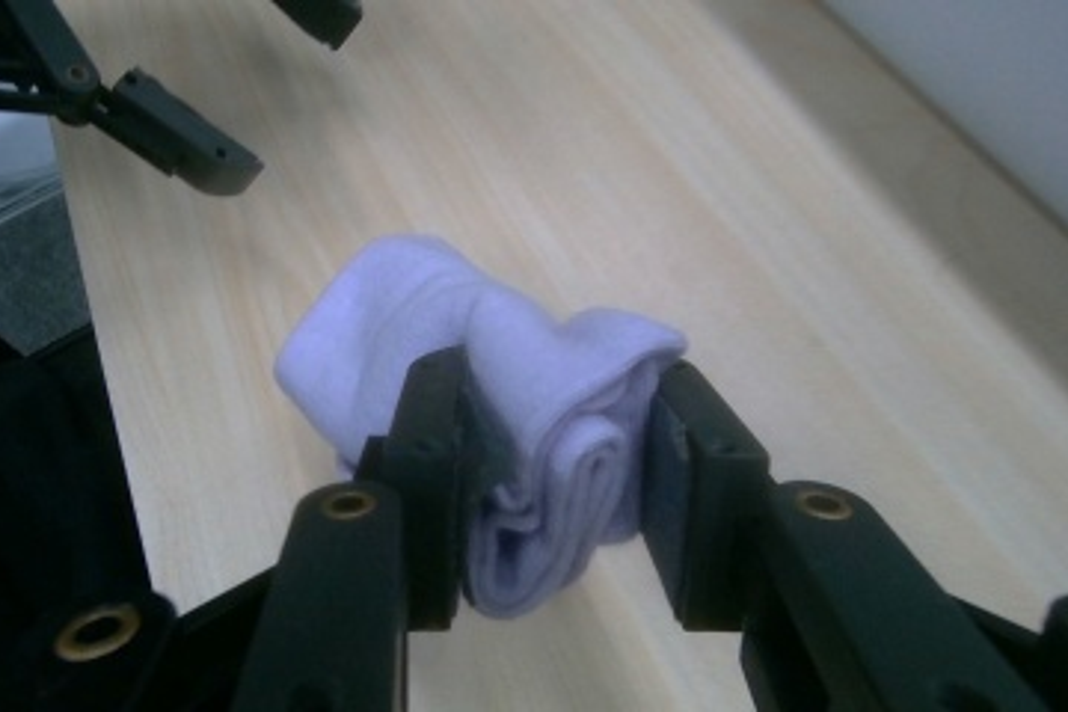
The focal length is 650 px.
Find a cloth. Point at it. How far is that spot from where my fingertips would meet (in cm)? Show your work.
Where the fingertips would meet: pixel (536, 393), depth ≈ 11.2 cm
Cloth: pixel (568, 375), depth ≈ 8.8 cm
Ahead = object depth - fingertip depth = 8.8 - 11.2 = -2.4 cm
Right of the fingertips ≈ 0.2 cm
Down from the fingertips ≈ -0.4 cm
Straight-line distance = √(ahead² + right² + down²) = √((-2.4)² + 0.2² + (-0.4)²) = 2.4 cm
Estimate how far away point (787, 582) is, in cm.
6.2
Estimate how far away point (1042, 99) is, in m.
0.157
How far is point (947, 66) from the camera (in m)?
0.179
